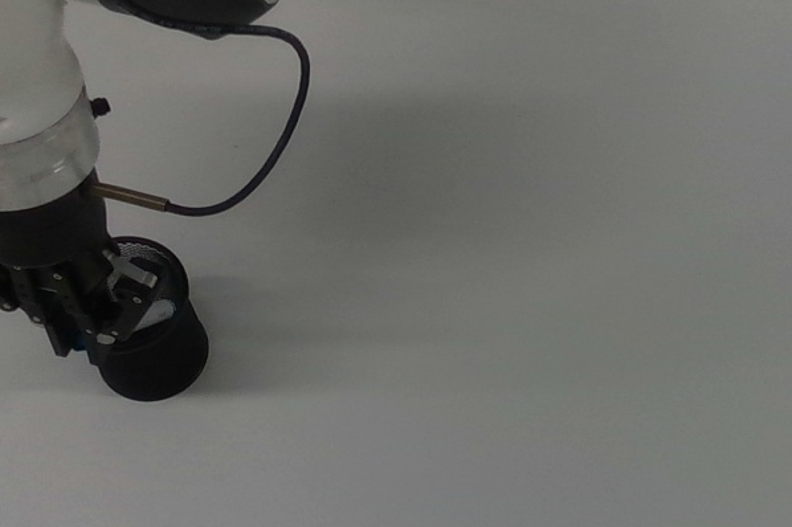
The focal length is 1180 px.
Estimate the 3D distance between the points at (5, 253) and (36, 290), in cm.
7.9
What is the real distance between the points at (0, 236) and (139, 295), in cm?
8.7
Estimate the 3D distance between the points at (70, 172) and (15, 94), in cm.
6.3
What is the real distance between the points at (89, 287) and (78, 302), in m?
0.012
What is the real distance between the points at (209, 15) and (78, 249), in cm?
16.4
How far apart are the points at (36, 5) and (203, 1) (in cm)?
7.9
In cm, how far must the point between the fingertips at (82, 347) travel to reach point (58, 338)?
1.9
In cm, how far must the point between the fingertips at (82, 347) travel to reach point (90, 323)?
5.7
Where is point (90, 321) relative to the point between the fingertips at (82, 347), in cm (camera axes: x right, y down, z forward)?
2.4, -1.6, -5.3
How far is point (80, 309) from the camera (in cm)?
71.1
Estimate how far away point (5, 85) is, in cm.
54.8
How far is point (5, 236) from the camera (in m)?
0.633
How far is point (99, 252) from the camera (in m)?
0.679
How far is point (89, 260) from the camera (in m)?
0.678
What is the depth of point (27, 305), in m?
0.731
